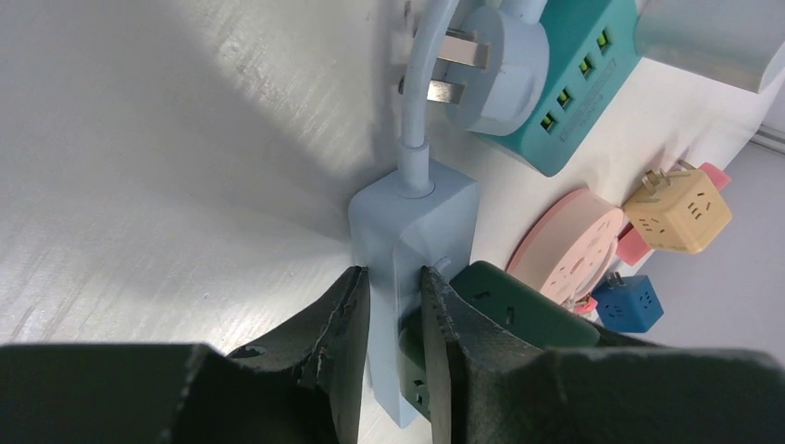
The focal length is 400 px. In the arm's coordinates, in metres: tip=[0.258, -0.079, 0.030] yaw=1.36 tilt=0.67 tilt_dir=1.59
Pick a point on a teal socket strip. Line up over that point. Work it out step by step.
Teal socket strip: at (590, 25)
Going straight down, the gripper lands at: (366, 248)
Error right in the picture ≈ 0.066 m
Error up in the picture ≈ 0.078 m
Picture right, in the arm's axes = (cos(yaw), sin(yaw)) = (cos(1.36), sin(1.36)) = (0.209, 0.978)
Picture up, in the arm's axes = (-sin(yaw), cos(yaw)) = (-0.978, 0.209)
Move = error right × picture right + error up × picture up = 0.066 × (0.209, 0.978) + 0.078 × (-0.978, 0.209) = (-0.062, 0.081) m
New position = tip + move = (0.258, -0.079) + (-0.062, 0.081) = (0.196, 0.002) m
Distance to move = √((-0.062)² + 0.081²) = 0.102 m
Already lined up (within 0.02 m)? 0.102 ≥ 0.02, so no
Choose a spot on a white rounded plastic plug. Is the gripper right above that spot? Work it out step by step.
White rounded plastic plug: at (503, 87)
Going straight down, the gripper lands at: (366, 248)
Error right in the picture ≈ 0.026 m
Error up in the picture ≈ 0.070 m
Picture right, in the arm's axes = (cos(yaw), sin(yaw)) = (cos(1.36), sin(1.36)) = (0.209, 0.978)
Picture up, in the arm's axes = (-sin(yaw), cos(yaw)) = (-0.978, 0.209)
Move = error right × picture right + error up × picture up = 0.026 × (0.209, 0.978) + 0.070 × (-0.978, 0.209) = (-0.063, 0.040) m
New position = tip + move = (0.258, -0.079) + (-0.063, 0.040) = (0.195, -0.039) m
Distance to move = √((-0.063)² + 0.040²) = 0.075 m
Lined up (within 0.02 m)? 0.075 ≥ 0.02, so no
